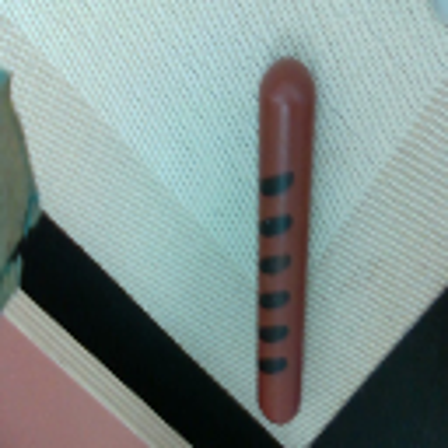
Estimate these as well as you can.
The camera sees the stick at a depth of 15 centimeters.
